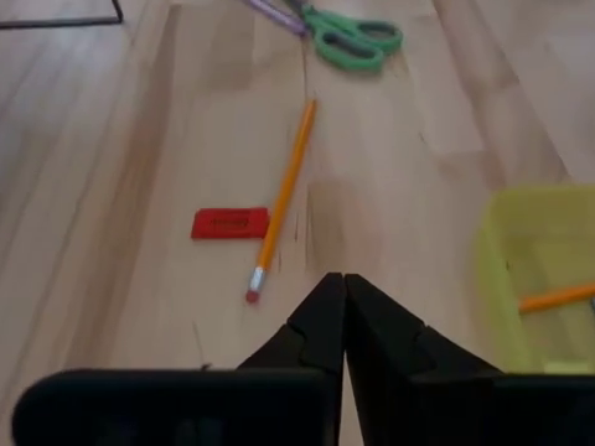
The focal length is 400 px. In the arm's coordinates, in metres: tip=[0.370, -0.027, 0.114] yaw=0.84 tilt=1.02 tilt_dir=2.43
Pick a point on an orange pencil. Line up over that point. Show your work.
Orange pencil: at (285, 193)
Spot straight below the gripper: (343, 413)
Error right in the image ≈ -0.035 m
Error up in the image ≈ 0.142 m
Image right, in the arm's axes = (cos(yaw), sin(yaw)) = (cos(0.84), sin(0.84)) = (0.667, 0.745)
Image up, in the arm's axes = (-sin(yaw), cos(yaw)) = (-0.745, 0.667)
Move = error right × image right + error up × image up = -0.035 × (0.667, 0.745) + 0.142 × (-0.745, 0.667) = (-0.129, 0.069) m
New position = tip + move = (0.370, -0.027) + (-0.129, 0.069) = (0.241, 0.042) m
Distance to move = √((-0.129)² + 0.069²) = 0.146 m
Lined up already (within 0.02 m)? 0.146 ≥ 0.02, so no
